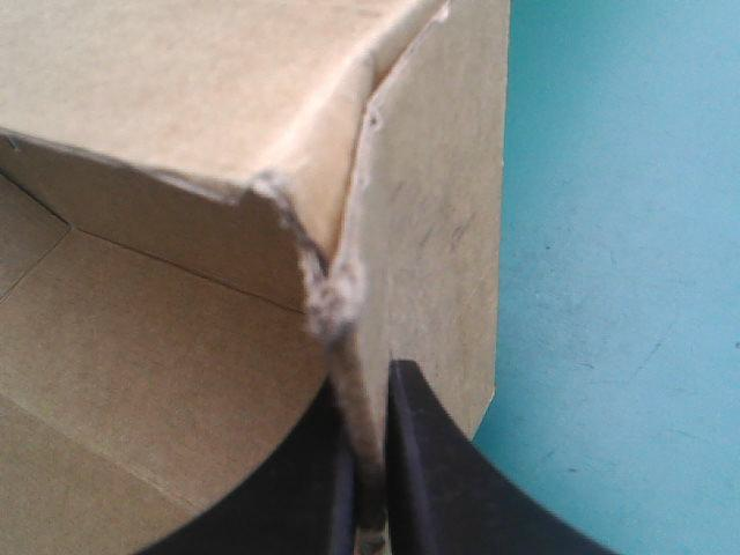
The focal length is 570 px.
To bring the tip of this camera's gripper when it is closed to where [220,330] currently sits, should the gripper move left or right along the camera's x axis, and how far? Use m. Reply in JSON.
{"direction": "left", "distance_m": 0.072}

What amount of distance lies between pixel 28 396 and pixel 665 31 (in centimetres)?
43.3

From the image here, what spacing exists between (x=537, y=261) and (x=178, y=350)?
21.0 centimetres

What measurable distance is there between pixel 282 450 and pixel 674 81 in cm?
37.7

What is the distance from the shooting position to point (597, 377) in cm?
31.2

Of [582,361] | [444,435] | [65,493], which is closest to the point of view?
[444,435]

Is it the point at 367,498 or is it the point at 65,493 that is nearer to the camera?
the point at 367,498

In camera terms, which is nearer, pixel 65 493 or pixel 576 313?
pixel 65 493

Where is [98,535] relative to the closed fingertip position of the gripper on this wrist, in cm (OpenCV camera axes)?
(-11.0, 8.3, 10.9)

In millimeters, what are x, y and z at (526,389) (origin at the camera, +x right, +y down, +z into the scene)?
(88, 77, 321)

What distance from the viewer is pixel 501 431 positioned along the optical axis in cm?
31.6

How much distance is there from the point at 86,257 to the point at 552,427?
266 millimetres

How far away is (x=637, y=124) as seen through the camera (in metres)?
0.363

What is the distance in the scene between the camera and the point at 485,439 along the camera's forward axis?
0.317 meters

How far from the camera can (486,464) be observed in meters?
0.081

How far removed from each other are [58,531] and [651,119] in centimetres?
38.4

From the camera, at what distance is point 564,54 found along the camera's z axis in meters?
0.400

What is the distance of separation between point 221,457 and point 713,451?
0.236m

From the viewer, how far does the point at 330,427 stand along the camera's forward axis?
0.090 m

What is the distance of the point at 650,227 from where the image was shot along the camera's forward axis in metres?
0.336

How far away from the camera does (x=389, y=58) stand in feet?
0.308

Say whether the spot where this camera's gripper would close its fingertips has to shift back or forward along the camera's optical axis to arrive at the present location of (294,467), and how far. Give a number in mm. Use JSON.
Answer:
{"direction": "back", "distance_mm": 44}

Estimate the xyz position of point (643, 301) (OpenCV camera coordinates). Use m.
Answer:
(0.153, 0.028, 0.321)

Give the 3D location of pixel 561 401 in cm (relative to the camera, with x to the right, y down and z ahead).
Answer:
(10.5, 8.2, 31.3)

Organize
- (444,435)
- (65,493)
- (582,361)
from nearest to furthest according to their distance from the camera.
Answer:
(444,435), (65,493), (582,361)

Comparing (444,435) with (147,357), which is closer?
(444,435)

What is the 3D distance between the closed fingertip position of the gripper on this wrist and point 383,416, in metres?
0.025
